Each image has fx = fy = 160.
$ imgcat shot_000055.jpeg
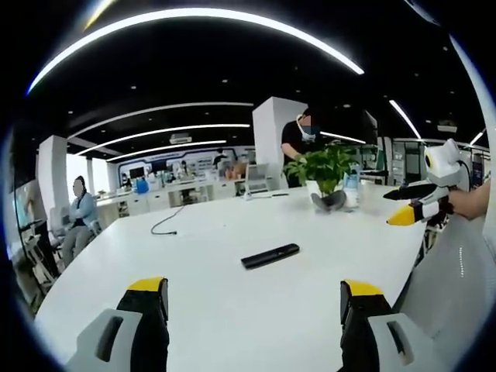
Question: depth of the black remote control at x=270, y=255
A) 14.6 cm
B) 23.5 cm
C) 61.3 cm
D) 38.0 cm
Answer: D) 38.0 cm

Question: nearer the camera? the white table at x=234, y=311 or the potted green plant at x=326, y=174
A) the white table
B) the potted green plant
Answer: A) the white table

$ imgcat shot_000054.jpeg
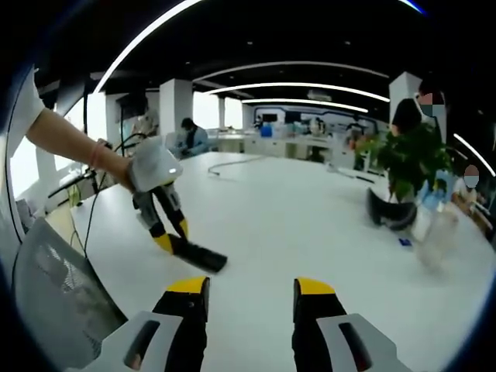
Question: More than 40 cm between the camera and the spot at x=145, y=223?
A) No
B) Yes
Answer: A) No

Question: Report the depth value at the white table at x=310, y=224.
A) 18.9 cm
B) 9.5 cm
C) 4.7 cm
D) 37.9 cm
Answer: D) 37.9 cm

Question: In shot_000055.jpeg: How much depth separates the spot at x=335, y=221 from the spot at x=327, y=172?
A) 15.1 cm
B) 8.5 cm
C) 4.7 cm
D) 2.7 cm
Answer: A) 15.1 cm

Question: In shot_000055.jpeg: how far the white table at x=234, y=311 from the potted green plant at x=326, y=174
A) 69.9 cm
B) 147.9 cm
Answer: A) 69.9 cm

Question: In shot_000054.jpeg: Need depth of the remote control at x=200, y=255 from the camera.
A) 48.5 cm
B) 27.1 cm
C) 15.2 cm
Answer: B) 27.1 cm

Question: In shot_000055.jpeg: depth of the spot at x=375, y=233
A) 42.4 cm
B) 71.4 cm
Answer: A) 42.4 cm

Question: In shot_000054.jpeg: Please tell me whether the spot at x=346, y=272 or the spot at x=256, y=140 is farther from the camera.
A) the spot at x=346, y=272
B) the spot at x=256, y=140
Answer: B) the spot at x=256, y=140

